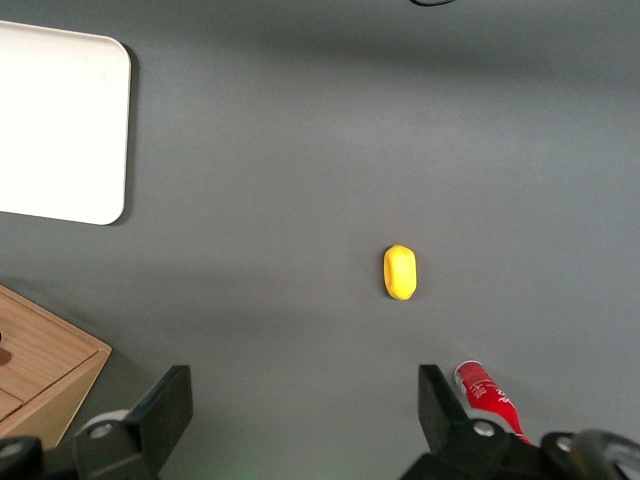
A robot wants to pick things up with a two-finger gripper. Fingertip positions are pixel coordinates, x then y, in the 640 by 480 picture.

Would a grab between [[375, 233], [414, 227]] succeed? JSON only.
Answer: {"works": false, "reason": "misses"}

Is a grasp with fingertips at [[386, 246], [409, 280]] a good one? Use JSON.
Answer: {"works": false, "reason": "finger_hits_object"}

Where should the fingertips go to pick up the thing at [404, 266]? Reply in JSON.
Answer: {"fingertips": [[377, 271], [419, 269]]}

